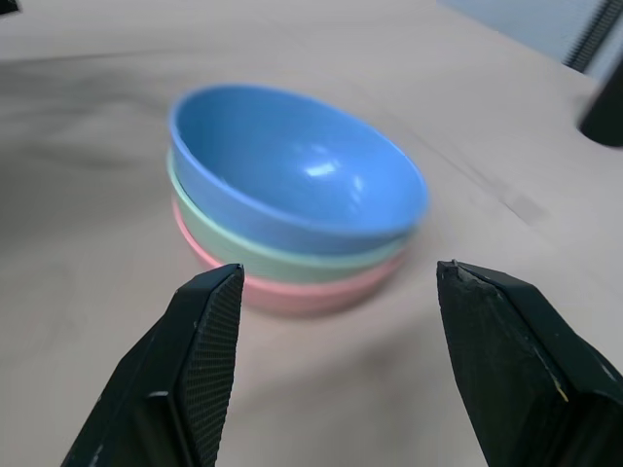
### How far does the camera sit from the spot at (x=396, y=422)? Reply in plain English.
It's roughly 0.174 m from the lens.

### How far does the camera sit from the spot at (x=606, y=96)? Reply in plain English.
It's roughly 0.418 m from the lens.

### How far does the camera sit from the spot at (x=336, y=75)? Reply in plain English.
It's roughly 0.450 m from the lens.

### How far does the camera sit from the spot at (x=563, y=334)? Reply in plain English.
It's roughly 0.063 m from the lens.

### How far does the camera sit from the spot at (x=69, y=316)? Reply in plain English.
It's roughly 0.200 m from the lens.

### How far does the camera sit from the spot at (x=258, y=223)? Reply in plain English.
It's roughly 0.168 m from the lens.

### Checking: how far is the spot at (x=364, y=328) from my camera right now? Reply in plain English.
The spot at (x=364, y=328) sits about 0.218 m away.

